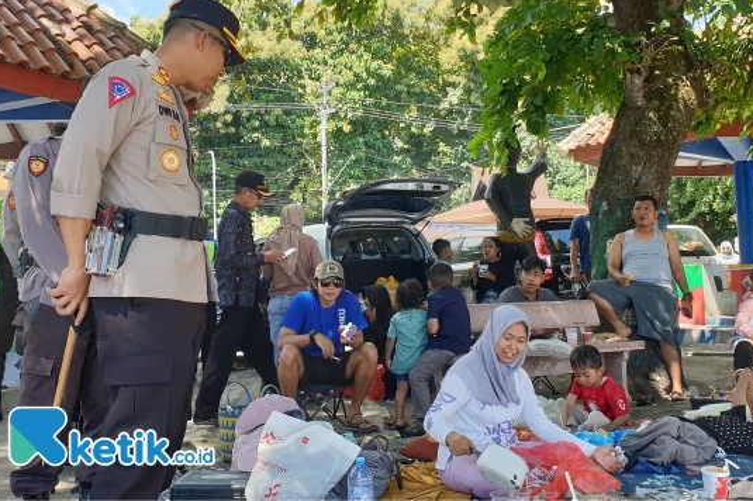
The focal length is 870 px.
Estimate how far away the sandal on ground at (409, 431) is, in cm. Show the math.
Edge pixels: (399, 433), (424, 428)
Actual size ~ 20.3 cm
Apparent size = sqrt((424 - 399)**2 + (433 - 428)**2) = 25 px
Distance = focal length * actual size / apparent size = 870 * 20.3 / 25 = 706.4 cm
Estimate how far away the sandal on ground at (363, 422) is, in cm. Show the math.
Edge pixels: (345, 417), (379, 430)
Actual size ~ 28.9 cm
Apparent size = sqrt((379 - 345)**2 + (430 - 417)**2) = 36 px
Distance = focal length * actual size / apparent size = 870 * 28.9 / 36 = 698.4 cm
